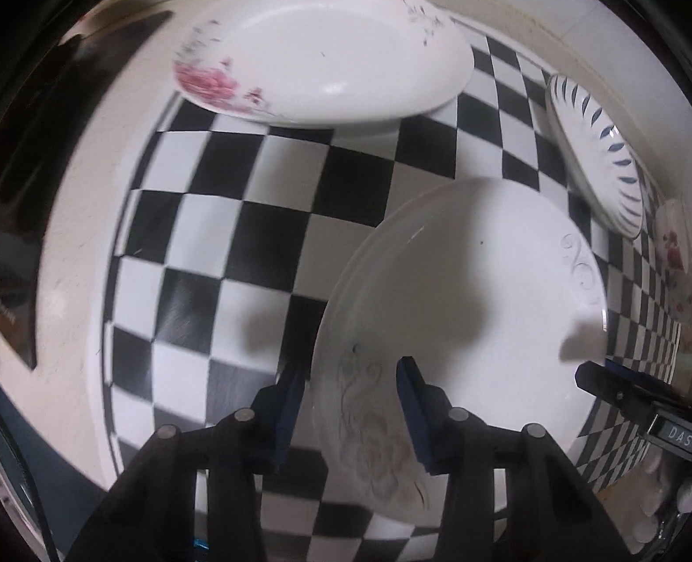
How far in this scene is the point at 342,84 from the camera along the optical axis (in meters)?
0.142

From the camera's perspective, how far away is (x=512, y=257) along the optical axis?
0.468ft

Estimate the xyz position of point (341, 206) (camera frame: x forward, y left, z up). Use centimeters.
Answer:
(13.5, 0.2, 3.9)

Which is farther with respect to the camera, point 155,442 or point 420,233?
point 420,233

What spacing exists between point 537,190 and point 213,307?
22.4cm

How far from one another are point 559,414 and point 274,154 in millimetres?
269

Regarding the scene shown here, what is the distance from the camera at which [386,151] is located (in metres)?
0.140

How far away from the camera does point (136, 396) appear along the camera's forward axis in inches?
4.55

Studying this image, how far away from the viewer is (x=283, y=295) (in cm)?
12.9

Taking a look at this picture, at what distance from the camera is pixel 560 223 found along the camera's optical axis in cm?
13.0

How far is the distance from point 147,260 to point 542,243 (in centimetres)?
24.2

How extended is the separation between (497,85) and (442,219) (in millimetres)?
162

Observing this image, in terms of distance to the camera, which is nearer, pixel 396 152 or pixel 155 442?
pixel 155 442

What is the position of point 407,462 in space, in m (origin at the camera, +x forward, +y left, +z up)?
(0.118, -0.034, -0.098)

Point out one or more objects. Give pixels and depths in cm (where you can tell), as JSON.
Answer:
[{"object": "black-and-white checked cloth", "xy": [242, 241], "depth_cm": 12.9}, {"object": "rose-patterned plate", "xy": [321, 60]}]

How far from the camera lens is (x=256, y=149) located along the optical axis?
0.133 m

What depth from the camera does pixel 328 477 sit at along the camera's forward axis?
12.5cm
